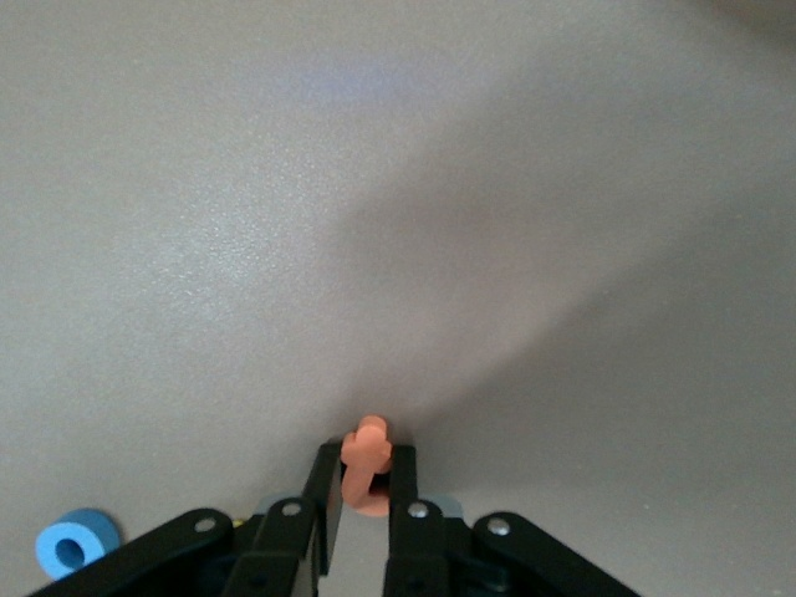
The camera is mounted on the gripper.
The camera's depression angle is 79°.
